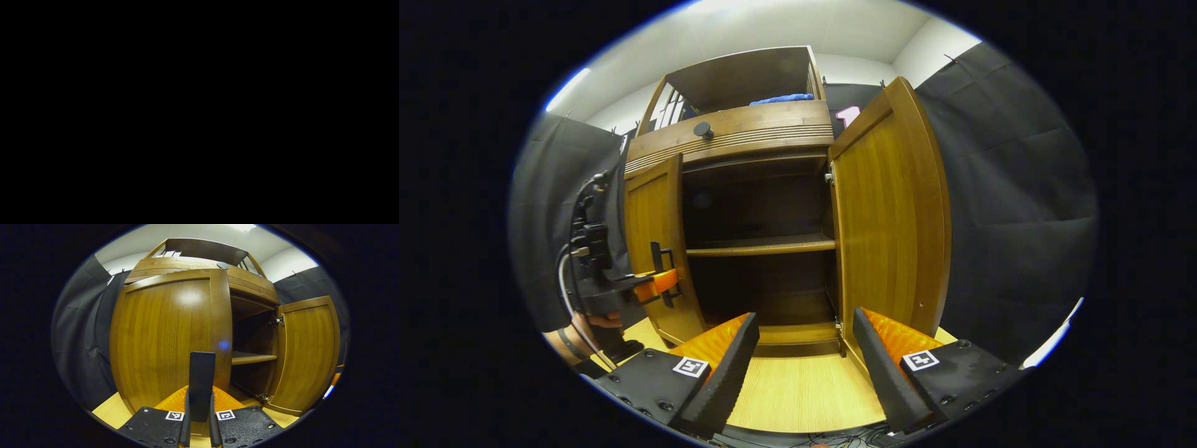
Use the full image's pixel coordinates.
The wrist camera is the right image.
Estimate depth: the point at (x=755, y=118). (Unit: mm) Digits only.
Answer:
393
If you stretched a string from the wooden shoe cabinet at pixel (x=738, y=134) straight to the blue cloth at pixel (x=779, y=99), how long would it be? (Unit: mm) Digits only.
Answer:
175
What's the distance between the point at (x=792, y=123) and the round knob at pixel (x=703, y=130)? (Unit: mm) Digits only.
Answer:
202
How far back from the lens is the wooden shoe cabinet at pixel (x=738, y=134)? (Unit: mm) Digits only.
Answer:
391
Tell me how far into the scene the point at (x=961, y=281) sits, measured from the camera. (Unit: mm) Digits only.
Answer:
747
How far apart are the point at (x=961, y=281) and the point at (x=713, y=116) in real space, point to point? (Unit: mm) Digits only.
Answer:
1276
